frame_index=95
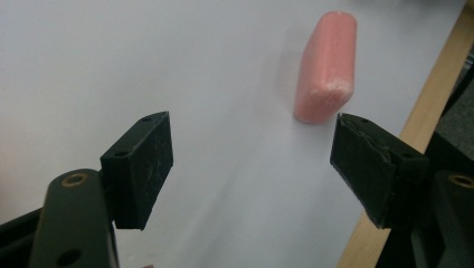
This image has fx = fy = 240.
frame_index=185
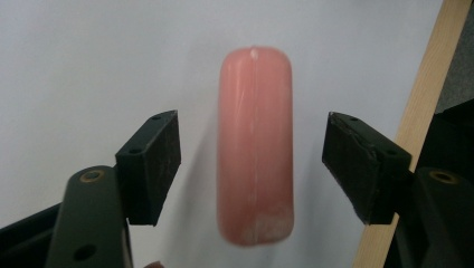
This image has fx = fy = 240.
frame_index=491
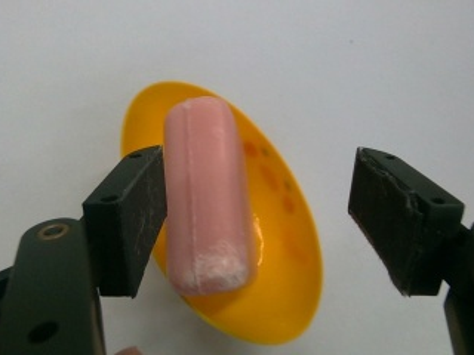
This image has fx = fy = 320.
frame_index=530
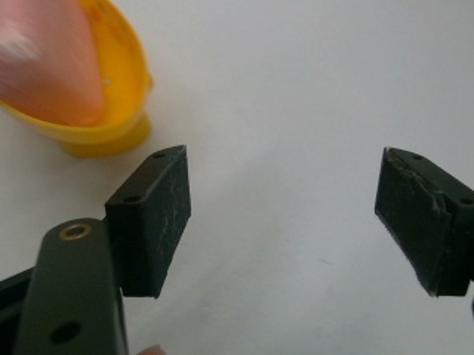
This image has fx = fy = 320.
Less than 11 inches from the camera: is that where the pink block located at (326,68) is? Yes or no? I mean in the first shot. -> yes
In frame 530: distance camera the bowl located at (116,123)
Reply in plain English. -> The bowl located at (116,123) is at a depth of 6 inches.
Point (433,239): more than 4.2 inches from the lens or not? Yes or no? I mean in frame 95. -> no
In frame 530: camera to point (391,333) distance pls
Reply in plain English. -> Point (391,333) has a depth from the camera of 6 inches.
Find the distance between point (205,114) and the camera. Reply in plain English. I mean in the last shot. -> Point (205,114) sits 8 inches from the camera.
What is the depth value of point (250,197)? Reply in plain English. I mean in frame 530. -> As far as I can tell, point (250,197) is 7 inches from the camera.
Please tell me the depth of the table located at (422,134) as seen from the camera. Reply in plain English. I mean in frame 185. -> The distance between the lens and the table located at (422,134) is 7 inches.
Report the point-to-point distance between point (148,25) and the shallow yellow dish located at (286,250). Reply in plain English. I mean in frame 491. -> A straight line from point (148,25) to the shallow yellow dish located at (286,250) would be 8 inches long.
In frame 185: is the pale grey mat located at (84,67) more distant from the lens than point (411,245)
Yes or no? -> yes
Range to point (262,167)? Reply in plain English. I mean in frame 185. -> The depth of point (262,167) is 4 inches.
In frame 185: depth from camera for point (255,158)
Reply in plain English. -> As far as I can tell, point (255,158) is 4 inches from the camera.
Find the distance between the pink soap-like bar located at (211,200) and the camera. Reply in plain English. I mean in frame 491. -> The pink soap-like bar located at (211,200) sits 5 inches from the camera.
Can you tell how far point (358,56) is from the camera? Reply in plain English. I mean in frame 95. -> The picture puts point (358,56) at a depth of 9 inches.
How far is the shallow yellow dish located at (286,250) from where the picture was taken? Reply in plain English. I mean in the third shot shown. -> The shallow yellow dish located at (286,250) sits 6 inches from the camera.
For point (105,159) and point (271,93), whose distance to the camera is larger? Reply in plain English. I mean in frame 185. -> Given point (105,159) and point (271,93), the farther one from the lens is point (105,159).
